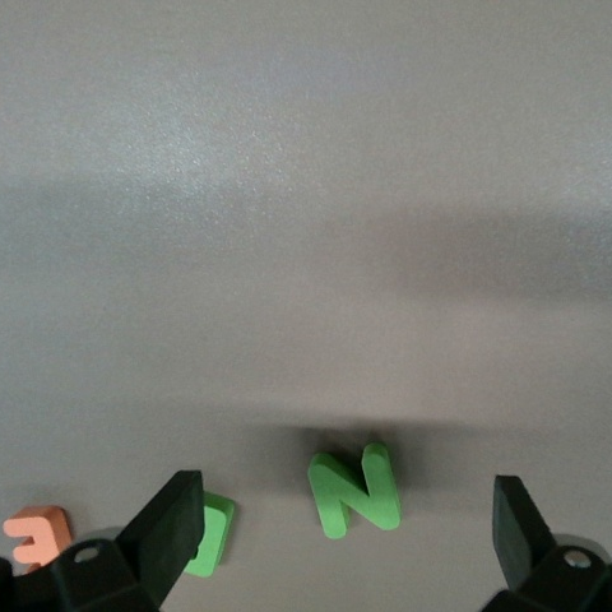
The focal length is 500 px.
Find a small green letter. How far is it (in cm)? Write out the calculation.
Position in the image: (338, 487)
Opposite edges: (315, 499), (394, 484)
Apparent size = sqrt((394 - 315)^2 + (499 - 484)^2) = 80 px
Actual size ≈ 3.0 cm
Depth = focal length * actual size / apparent size = 500 * 3.0 / 80 = 18.8 cm
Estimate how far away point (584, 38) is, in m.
0.154
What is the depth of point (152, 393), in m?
0.187
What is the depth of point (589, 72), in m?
0.156
